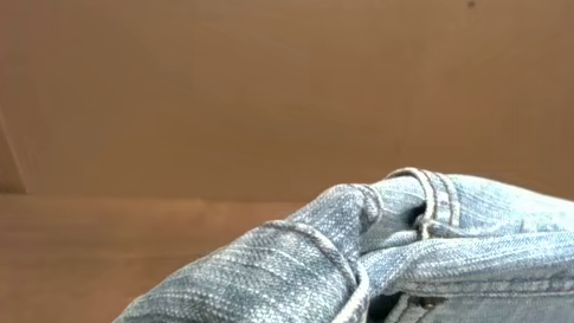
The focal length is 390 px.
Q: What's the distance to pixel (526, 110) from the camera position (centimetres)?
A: 85.0 cm.
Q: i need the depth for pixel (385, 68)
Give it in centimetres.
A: 75.7 cm.
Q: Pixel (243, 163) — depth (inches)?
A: 34.3 in.
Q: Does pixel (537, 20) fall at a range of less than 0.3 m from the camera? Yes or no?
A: No.
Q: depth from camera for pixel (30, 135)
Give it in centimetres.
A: 78.5 cm.
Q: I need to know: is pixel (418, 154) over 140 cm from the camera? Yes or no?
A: No.
